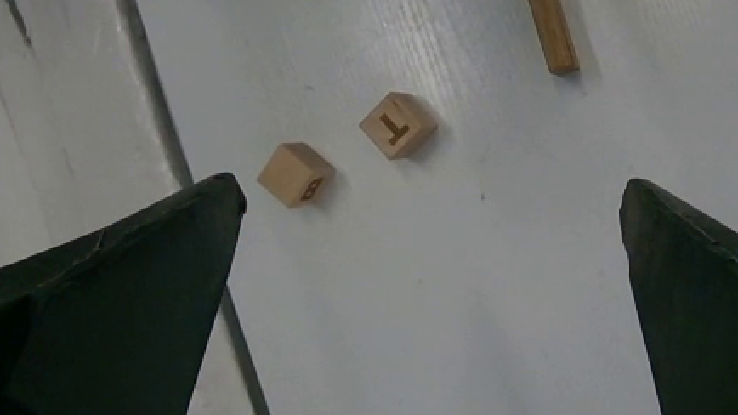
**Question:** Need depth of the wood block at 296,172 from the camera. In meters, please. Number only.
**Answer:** 0.417

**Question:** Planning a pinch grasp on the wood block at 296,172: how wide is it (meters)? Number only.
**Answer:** 0.040

